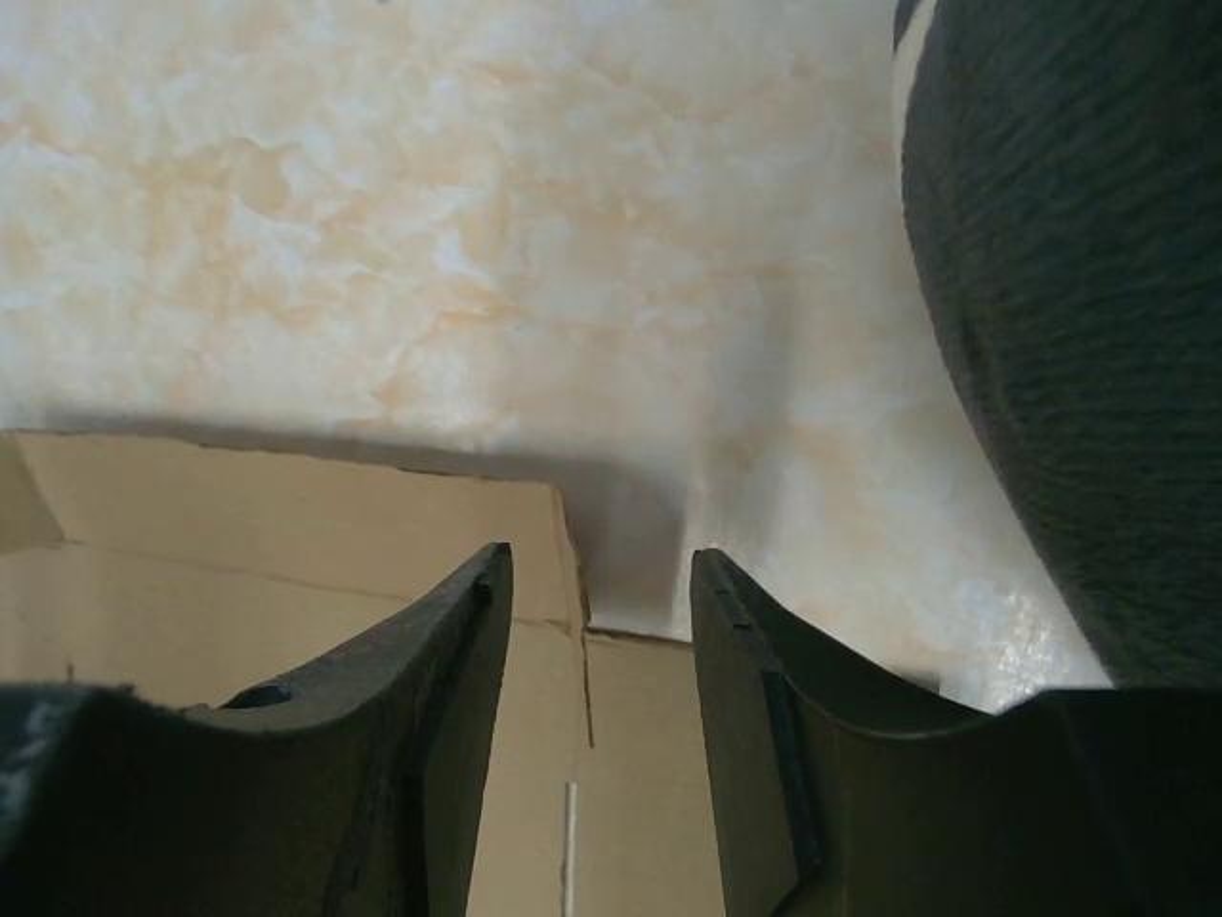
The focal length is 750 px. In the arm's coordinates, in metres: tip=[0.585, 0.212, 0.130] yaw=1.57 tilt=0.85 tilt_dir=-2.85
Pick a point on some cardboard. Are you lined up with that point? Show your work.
Cardboard: at (184, 572)
Where the gripper would land if lowered vertically: (694, 505)
Offset right in the picture ≈ -0.225 m
Offset up in the picture ≈ -0.040 m
Picture right, in the arm's axes = (cos(yaw), sin(yaw)) = (cos(1.57), sin(1.57)) = (0.001, 1.000)
Picture up, in the arm's axes = (-sin(yaw), cos(yaw)) = (-1.000, 0.001)
Move = offset right × picture right + offset up × picture up = -0.225 × (0.001, 1.000) + (-0.040) × (-1.000, 0.001) = (0.040, -0.225) m
Target = tip + move = (0.585, 0.212) + (0.040, -0.225) = (0.625, -0.013) m
Distance to move = √(0.040² + (-0.225)²) = 0.229 m
Lined up (within 0.02 m)? 0.229 ≥ 0.02, so no
